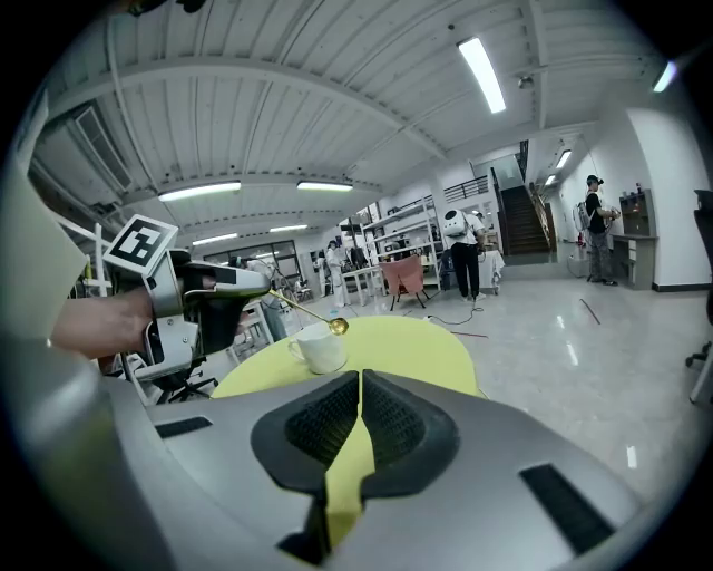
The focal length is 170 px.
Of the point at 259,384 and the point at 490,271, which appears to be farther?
the point at 490,271

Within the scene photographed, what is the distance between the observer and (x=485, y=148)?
2.45 meters

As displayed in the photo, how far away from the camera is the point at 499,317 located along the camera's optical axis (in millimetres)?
1733

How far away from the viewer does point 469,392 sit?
0.21 m

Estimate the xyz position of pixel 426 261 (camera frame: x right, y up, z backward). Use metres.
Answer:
(1.519, 0.605, -3.782)

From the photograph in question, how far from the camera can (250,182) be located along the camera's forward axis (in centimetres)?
240.3

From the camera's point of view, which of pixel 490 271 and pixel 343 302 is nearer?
pixel 490 271

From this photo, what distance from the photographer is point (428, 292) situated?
11.815 ft

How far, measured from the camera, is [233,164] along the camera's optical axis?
2024 millimetres

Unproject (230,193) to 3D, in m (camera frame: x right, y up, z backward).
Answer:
(-2.707, 1.940, -2.705)

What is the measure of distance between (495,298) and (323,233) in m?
5.48

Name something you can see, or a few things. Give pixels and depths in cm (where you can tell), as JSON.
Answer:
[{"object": "spoon bowl", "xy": [337, 327]}, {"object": "cup", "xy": [321, 349], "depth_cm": 32.0}]

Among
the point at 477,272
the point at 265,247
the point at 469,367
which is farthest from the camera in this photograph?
the point at 265,247

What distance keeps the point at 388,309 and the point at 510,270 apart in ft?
9.36

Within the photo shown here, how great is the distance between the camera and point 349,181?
12.418 ft

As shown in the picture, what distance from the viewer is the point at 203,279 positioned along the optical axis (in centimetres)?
15.8

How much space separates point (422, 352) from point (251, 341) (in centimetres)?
372.2

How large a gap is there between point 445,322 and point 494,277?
4.167 feet
